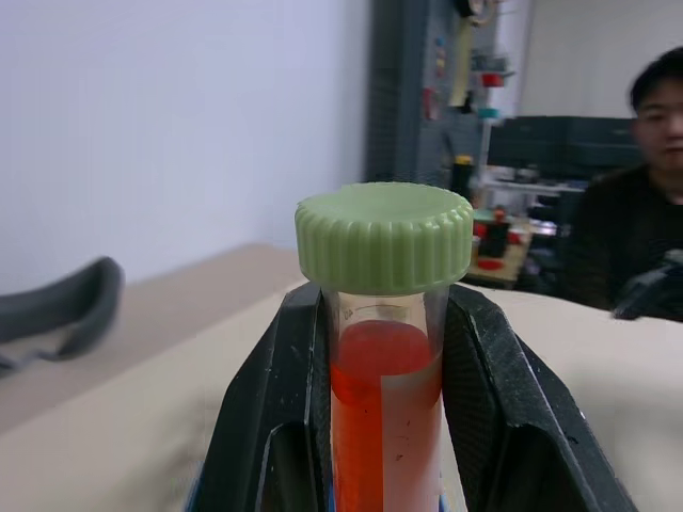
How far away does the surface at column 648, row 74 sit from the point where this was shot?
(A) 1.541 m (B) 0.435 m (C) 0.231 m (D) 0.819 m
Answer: (D)
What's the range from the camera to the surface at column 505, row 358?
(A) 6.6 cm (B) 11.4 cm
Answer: (A)
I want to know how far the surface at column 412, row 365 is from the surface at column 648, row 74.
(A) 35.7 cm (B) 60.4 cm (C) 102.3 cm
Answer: (C)
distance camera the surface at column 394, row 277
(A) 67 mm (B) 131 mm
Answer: (A)
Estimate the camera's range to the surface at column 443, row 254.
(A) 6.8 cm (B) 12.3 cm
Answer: (A)
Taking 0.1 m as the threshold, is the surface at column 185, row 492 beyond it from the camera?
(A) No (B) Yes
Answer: (B)
